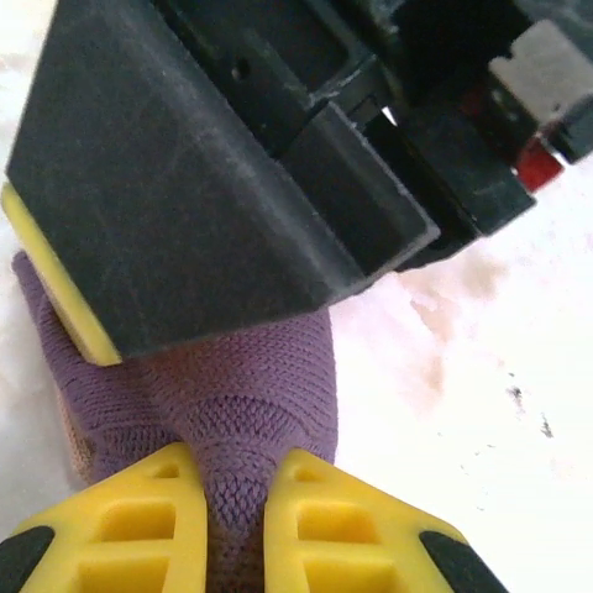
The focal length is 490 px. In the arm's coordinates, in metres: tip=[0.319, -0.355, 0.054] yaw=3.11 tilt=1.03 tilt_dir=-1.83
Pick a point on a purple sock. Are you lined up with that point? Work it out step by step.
Purple sock: at (246, 395)
Where the gripper would land if lowered vertically: (235, 478)
Error right in the image ≈ -0.002 m
Error up in the image ≈ 0.013 m
Image right, in the arm's axes = (cos(yaw), sin(yaw)) = (cos(3.11), sin(3.11)) = (-1.000, 0.032)
Image up, in the arm's axes = (-sin(yaw), cos(yaw)) = (-0.032, -1.000)
Move = error right × image right + error up × image up = -0.002 × (-1.000, 0.032) + 0.013 × (-0.032, -1.000) = (0.002, -0.013) m
Target = tip + move = (0.319, -0.355) + (0.002, -0.013) = (0.321, -0.368) m
Length of the move = √(0.002² + (-0.013)²) = 0.013 m
Lined up (within 0.02 m)? 0.013 < 0.02, so yes
